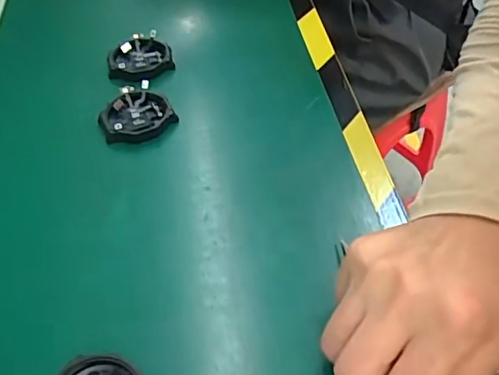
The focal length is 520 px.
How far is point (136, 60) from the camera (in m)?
0.429
